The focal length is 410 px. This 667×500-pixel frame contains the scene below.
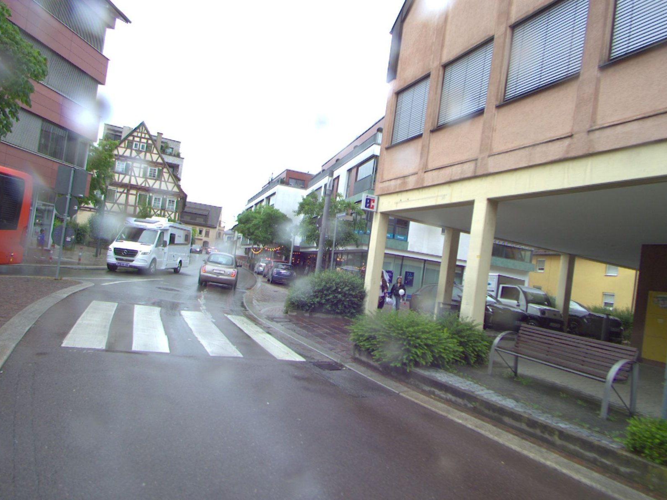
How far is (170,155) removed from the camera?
70227 millimetres

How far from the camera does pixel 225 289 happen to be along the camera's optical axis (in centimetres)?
1755

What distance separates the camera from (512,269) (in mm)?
31636

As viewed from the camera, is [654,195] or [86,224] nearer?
[654,195]

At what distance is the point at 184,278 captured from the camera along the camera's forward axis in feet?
65.5

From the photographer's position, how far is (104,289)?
1106cm

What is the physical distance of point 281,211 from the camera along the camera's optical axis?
46.7m

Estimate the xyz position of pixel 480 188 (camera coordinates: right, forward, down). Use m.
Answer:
(2.98, 8.55, -1.21)

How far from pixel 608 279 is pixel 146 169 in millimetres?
44870

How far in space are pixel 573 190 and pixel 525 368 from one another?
3167 millimetres

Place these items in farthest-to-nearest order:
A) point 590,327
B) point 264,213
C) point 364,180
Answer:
1. point 264,213
2. point 364,180
3. point 590,327

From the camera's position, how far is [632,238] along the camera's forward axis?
34.4ft

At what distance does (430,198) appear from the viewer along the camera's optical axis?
9.91 m

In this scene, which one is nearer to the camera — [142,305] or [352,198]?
[142,305]

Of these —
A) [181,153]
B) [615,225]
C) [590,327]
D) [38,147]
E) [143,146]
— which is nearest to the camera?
[615,225]

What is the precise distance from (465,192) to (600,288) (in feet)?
110

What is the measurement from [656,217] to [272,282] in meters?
21.4

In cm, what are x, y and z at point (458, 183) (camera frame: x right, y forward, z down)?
(271, 912, -140)

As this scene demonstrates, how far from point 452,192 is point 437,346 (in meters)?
4.00

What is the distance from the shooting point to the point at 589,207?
8003 mm

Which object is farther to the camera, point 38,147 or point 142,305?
point 38,147

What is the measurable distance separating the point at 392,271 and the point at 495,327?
16459 mm

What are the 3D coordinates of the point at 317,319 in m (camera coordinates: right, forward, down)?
(-0.46, 11.52, 1.90)
